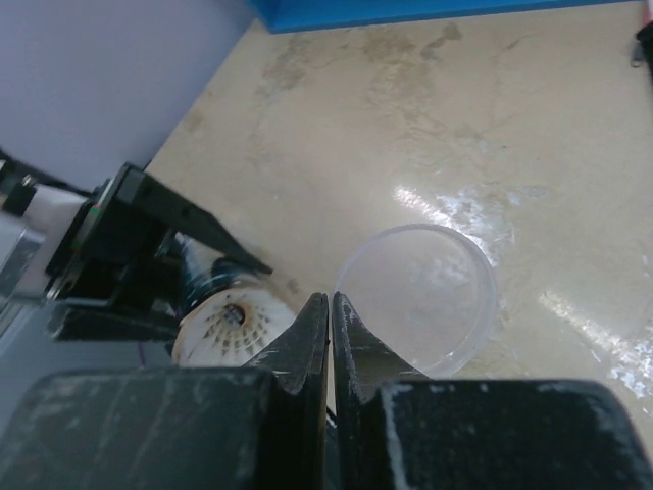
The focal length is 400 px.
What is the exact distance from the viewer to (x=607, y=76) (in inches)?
16.35

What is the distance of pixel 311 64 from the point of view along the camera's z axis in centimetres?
60.9

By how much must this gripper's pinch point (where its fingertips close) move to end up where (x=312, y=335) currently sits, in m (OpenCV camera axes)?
(-0.004, 0.003, -0.051)

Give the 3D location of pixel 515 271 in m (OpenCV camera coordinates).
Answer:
(0.185, 0.020, 0.409)

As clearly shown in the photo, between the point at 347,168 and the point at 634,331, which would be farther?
the point at 347,168

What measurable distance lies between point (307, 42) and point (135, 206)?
495mm

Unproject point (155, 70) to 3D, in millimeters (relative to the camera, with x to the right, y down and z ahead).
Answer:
(-299, -301, 664)

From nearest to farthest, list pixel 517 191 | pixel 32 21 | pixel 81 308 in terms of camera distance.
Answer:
pixel 81 308, pixel 517 191, pixel 32 21

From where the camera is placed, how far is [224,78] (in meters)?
0.694

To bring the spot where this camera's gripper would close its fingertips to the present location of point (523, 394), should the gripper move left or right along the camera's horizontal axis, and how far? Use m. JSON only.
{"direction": "right", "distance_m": 0.017}

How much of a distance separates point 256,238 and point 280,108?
0.680 ft

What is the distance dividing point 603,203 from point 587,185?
0.024 m

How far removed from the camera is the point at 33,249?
0.195m

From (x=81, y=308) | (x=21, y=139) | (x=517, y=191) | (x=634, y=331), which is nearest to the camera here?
(x=81, y=308)

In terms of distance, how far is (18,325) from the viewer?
77.2cm

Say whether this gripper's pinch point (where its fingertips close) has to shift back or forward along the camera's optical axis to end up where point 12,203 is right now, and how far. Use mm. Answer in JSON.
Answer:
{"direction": "forward", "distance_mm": 39}

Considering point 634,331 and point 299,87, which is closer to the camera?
point 634,331

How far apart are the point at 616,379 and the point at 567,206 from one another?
16.7cm

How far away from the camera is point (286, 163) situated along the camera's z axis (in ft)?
1.908

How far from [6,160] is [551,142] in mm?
477

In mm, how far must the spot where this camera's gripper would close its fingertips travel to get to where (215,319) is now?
93

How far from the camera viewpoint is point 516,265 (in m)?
0.409

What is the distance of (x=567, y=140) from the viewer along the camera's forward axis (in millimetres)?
417

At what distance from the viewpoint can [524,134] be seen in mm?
439

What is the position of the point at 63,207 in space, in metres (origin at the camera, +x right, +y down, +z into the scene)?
(-0.154, -0.025, 0.226)

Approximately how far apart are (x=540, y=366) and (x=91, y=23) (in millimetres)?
725

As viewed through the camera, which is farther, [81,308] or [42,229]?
[81,308]
